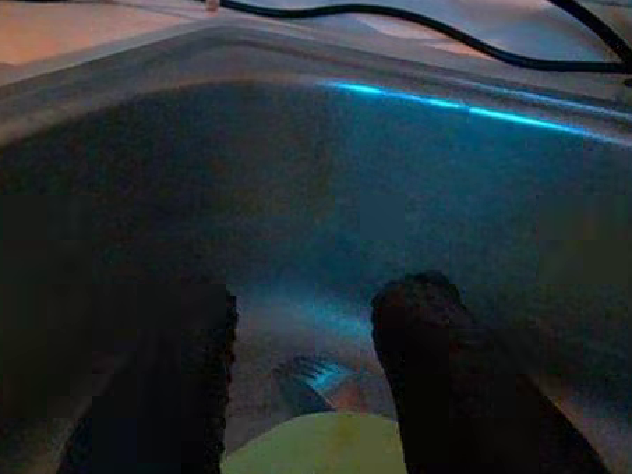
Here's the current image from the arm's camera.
* **pixel x=297, y=204 vs pixel x=625, y=133 nearer:** pixel x=625, y=133
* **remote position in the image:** no remote in this image
